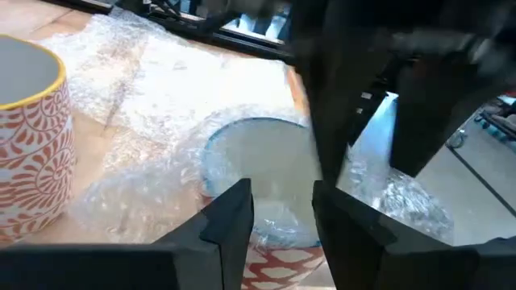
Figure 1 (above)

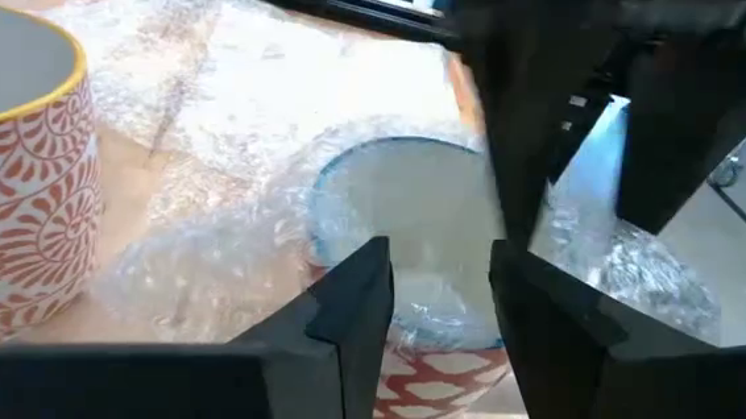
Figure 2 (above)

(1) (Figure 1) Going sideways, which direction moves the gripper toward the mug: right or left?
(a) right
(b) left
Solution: (b)
